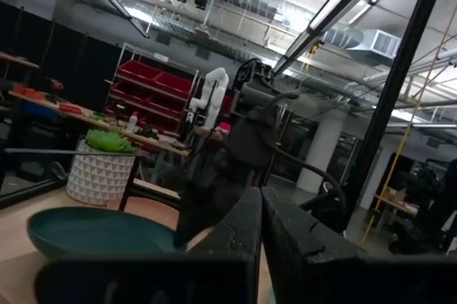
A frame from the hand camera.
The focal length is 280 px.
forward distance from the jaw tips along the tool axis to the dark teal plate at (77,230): 21 cm.
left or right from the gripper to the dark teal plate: Left.
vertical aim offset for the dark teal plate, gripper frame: Down: 16 cm.
